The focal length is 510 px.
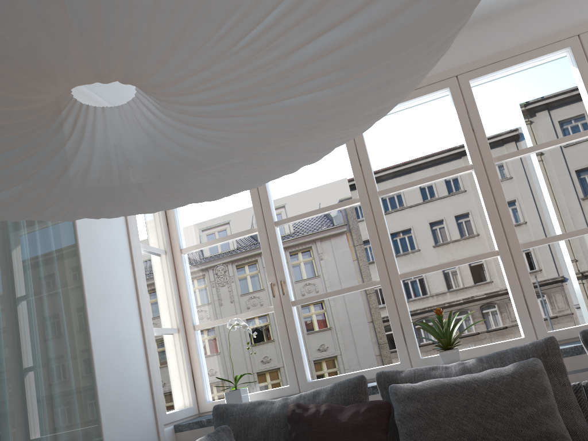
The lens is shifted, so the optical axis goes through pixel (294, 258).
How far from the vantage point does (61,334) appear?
7.47 ft

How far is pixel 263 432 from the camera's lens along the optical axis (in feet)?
7.90

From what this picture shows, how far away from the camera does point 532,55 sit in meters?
2.97

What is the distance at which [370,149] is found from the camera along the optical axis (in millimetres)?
28442

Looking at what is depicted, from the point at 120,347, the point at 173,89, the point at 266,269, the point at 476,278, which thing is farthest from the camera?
the point at 476,278

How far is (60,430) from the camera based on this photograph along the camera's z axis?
6.99 ft

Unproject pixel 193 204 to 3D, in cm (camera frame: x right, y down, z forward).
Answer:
(-623, -333, 3137)

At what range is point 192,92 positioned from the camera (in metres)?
0.82

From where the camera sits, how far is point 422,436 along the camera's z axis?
2054 millimetres

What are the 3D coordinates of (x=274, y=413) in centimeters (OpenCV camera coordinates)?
(-10, 75, 246)

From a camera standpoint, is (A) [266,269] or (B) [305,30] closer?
(B) [305,30]

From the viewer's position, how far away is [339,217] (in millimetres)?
60562

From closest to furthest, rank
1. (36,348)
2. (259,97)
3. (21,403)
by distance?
(259,97), (21,403), (36,348)

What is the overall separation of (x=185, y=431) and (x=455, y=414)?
1.59 metres

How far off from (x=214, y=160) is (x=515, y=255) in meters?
2.27

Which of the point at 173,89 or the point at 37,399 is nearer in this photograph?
the point at 173,89

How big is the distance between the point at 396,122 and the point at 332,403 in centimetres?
2708

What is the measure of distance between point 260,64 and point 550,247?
184 ft

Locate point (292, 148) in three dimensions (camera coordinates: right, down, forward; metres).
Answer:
(0.00, -0.24, 1.12)

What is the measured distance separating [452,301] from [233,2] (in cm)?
5772

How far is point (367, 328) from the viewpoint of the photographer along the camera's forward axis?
58.4m

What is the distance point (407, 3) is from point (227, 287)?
64473mm

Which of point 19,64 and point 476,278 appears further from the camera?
point 476,278
